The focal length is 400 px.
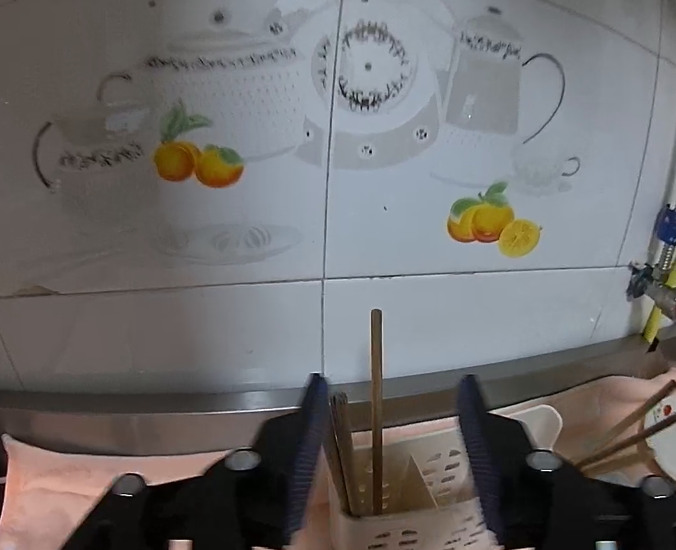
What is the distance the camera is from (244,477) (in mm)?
77

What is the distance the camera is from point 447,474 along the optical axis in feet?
0.982

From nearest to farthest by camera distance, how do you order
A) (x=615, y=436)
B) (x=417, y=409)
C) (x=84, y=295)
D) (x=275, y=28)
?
(x=275, y=28)
(x=84, y=295)
(x=417, y=409)
(x=615, y=436)

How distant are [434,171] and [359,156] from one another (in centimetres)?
6.1

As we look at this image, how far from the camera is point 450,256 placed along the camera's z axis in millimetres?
326

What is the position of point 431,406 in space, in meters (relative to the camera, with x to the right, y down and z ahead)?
(0.090, 0.129, 0.366)

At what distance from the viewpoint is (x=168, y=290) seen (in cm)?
29.5

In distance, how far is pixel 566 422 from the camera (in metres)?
0.417

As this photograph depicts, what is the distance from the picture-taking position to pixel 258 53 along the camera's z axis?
0.232 metres

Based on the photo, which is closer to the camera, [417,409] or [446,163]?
[446,163]

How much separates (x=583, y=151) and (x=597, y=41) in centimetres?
11.0

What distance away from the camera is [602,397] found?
417 millimetres

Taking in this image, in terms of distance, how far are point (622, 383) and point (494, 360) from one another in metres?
0.217

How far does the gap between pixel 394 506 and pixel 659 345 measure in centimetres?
44.6

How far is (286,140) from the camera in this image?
10.32 inches

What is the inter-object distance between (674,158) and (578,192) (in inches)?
6.61

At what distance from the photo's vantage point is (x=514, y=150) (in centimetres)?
29.2

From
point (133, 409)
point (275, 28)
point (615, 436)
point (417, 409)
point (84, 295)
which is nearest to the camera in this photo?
point (275, 28)

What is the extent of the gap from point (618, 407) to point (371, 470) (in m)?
0.399

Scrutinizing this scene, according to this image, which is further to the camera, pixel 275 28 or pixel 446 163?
pixel 446 163

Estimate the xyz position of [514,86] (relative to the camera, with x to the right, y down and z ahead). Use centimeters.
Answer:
(13.6, -15.3, 26.7)

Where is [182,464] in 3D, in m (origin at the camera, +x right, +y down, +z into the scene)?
(-0.157, 0.180, 0.332)

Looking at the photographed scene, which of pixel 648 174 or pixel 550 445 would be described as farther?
pixel 648 174
